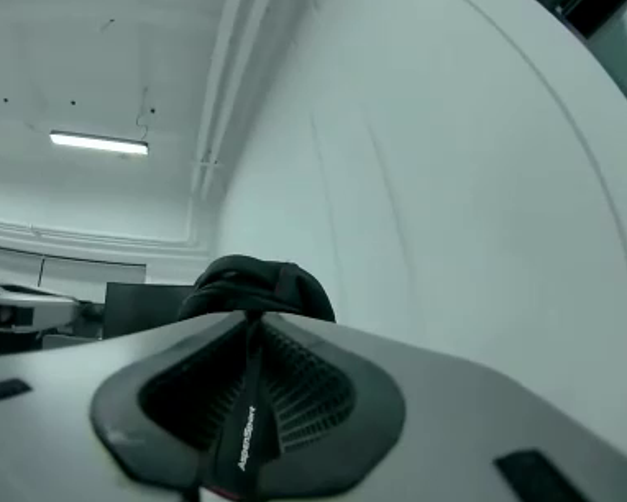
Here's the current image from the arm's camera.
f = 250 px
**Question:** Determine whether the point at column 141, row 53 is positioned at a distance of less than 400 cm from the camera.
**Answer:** yes

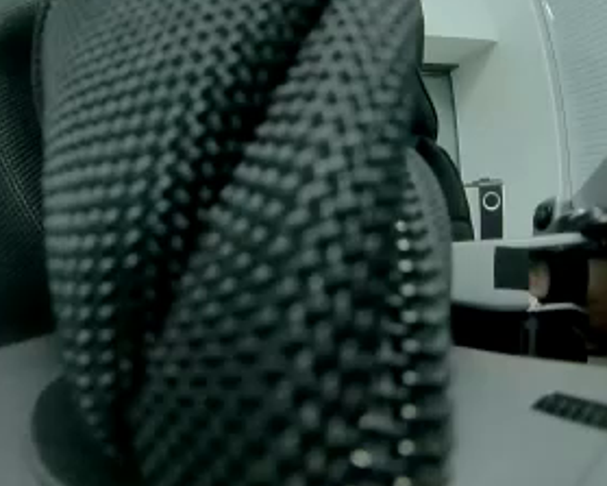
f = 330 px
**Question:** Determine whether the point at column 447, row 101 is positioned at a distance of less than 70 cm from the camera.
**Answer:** no

